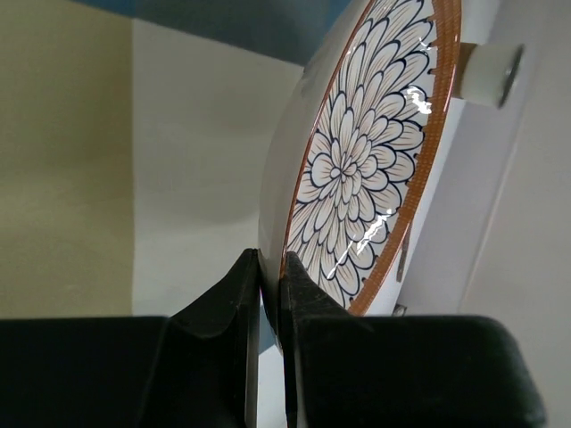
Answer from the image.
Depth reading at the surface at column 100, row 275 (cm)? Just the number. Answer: 17.5
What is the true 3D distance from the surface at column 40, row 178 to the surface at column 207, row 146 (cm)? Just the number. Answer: 8.4
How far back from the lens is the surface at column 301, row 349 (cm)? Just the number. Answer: 3.3
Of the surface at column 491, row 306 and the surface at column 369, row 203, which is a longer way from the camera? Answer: surface at column 491, row 306
